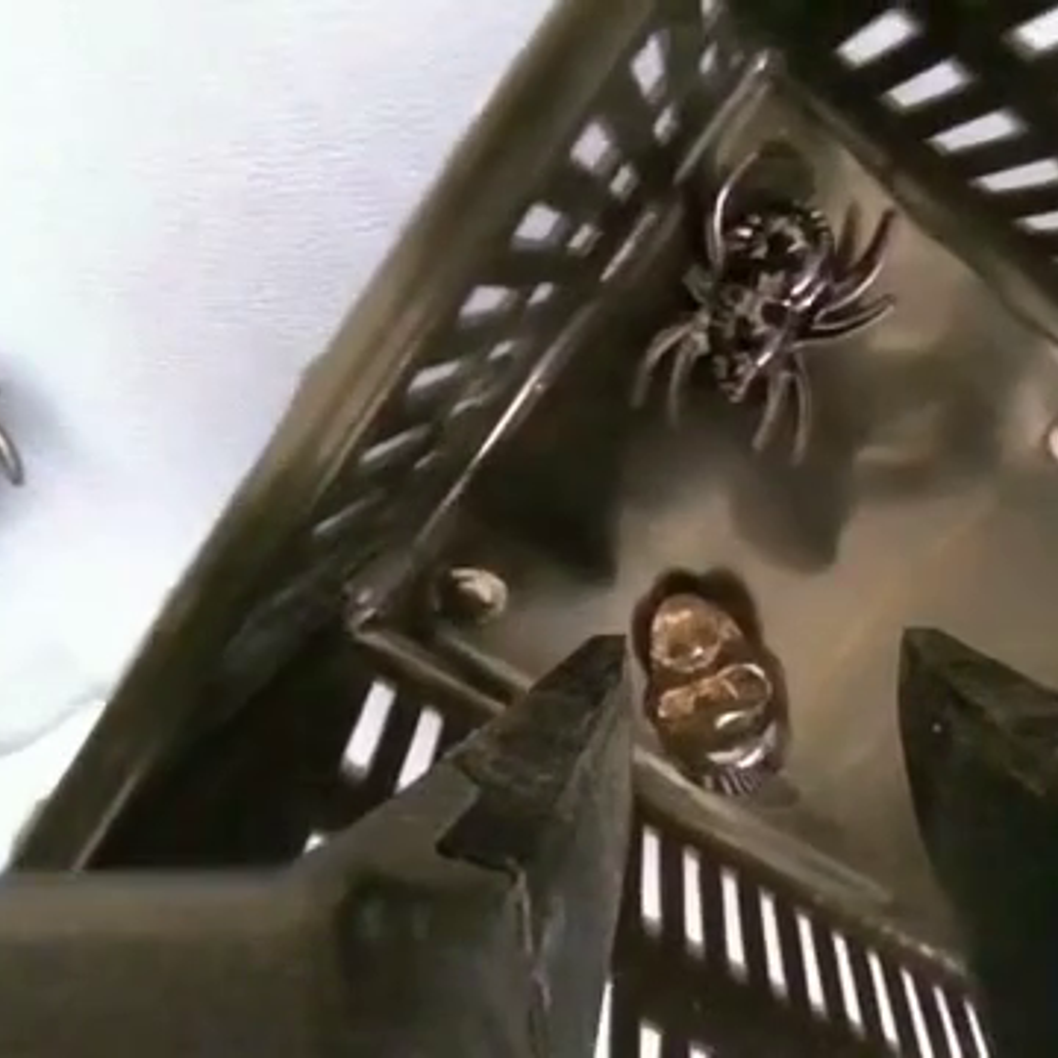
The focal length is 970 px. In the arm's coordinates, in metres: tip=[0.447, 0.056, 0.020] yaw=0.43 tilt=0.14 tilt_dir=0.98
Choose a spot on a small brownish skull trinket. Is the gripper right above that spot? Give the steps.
Small brownish skull trinket: at (706, 692)
Where the gripper would land: (728, 633)
Offset right in the picture ≈ -0.002 m
Offset up in the picture ≈ -0.008 m
Picture right, in the arm's axes = (cos(yaw), sin(yaw)) = (cos(0.43), sin(0.43)) = (0.909, 0.417)
Picture up, in the arm's axes = (-sin(yaw), cos(yaw)) = (-0.417, 0.909)
Move = offset right × picture right + offset up × picture up = -0.002 × (0.909, 0.417) + (-0.008) × (-0.417, 0.909) = (0.002, -0.008) m
New position = tip + move = (0.447, 0.056) + (0.002, -0.008) = (0.449, 0.048) m
Length of the move = √(0.002² + (-0.008)²) = 0.008 m
Lined up (within 0.02 m)? 0.008 < 0.02, so yes
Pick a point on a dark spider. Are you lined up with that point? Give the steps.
Dark spider: at (765, 283)
Where the gripper would land: (728, 633)
Offset right in the picture ≈ 0.002 m
Offset up in the picture ≈ 0.044 m
Picture right, in the arm's axes = (cos(yaw), sin(yaw)) = (cos(0.43), sin(0.43)) = (0.909, 0.417)
Picture up, in the arm's axes = (-sin(yaw), cos(yaw)) = (-0.417, 0.909)
Move = offset right × picture right + offset up × picture up = 0.002 × (0.909, 0.417) + 0.044 × (-0.417, 0.909) = (-0.017, 0.041) m
New position = tip + move = (0.447, 0.056) + (-0.017, 0.041) = (0.430, 0.097) m
Length of the move = √((-0.017)² + 0.041²) = 0.044 m
Lined up (within 0.02 m)? 0.044 ≥ 0.02, so no
